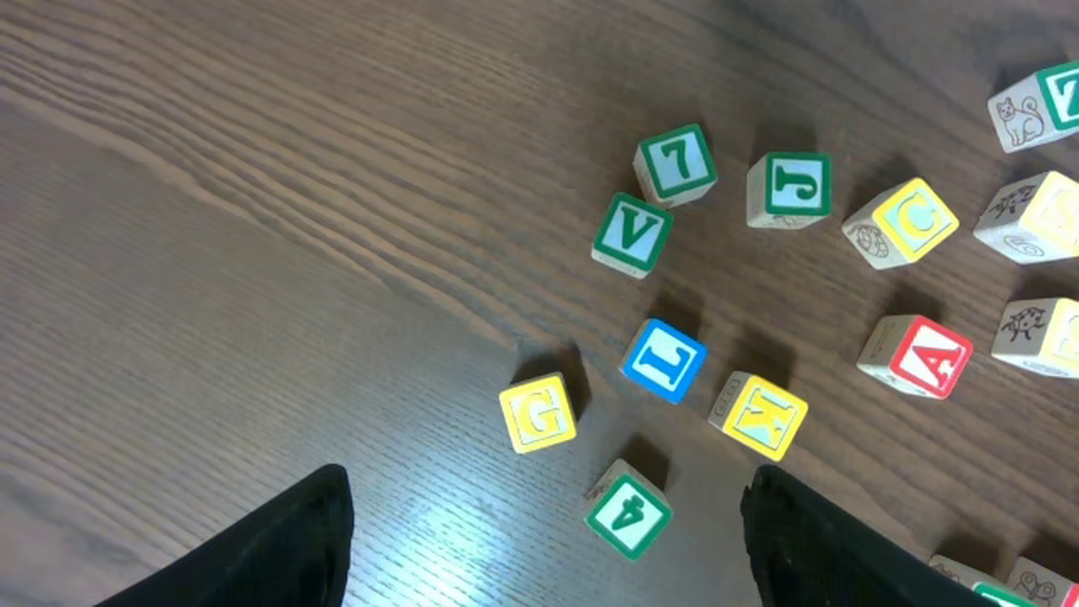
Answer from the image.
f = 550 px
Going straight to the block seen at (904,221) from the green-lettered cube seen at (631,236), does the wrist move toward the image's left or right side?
right
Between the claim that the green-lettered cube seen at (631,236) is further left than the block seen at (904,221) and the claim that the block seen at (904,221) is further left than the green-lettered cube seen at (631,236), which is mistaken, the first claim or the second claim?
the second claim
